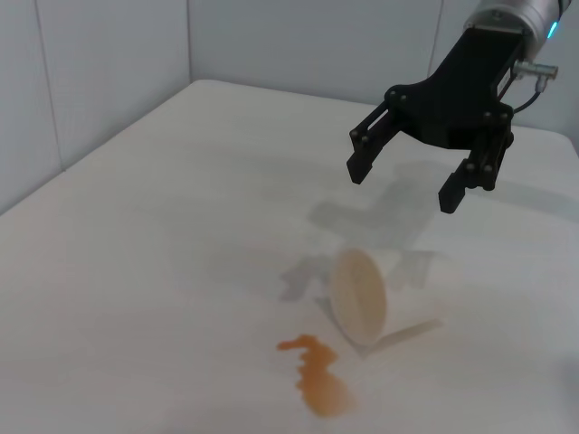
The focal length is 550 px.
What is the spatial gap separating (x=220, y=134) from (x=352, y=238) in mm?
281

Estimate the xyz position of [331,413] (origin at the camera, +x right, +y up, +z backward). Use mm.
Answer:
(31, -126, -359)

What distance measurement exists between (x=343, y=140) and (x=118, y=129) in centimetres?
30.0

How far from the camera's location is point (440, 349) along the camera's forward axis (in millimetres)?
420

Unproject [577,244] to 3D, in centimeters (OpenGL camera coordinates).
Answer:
(30.2, -2.6, -57.1)

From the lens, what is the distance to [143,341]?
40.1cm

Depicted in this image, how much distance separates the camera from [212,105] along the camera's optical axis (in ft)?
2.731

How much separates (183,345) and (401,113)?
9.16 inches

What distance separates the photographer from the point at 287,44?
2.894 ft

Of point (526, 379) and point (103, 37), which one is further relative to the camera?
point (103, 37)

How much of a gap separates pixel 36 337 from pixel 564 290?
0.440 meters

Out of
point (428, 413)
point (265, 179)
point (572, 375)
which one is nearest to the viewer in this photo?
point (428, 413)

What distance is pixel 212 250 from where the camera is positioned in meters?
0.505

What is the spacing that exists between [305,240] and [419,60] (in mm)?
451

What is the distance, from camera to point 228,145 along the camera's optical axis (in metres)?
0.712

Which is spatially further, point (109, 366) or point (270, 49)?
point (270, 49)

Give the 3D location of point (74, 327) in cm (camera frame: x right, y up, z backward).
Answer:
(-15.3, -8.0, -40.7)

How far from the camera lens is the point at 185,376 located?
376mm

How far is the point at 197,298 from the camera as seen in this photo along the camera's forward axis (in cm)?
44.6

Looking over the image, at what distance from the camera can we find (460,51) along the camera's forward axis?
41.8 centimetres

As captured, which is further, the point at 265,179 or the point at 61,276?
the point at 265,179

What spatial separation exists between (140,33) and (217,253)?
15.38 inches

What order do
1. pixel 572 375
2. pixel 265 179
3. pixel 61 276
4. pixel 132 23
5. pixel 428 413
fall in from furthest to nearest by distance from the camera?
1. pixel 132 23
2. pixel 265 179
3. pixel 61 276
4. pixel 572 375
5. pixel 428 413
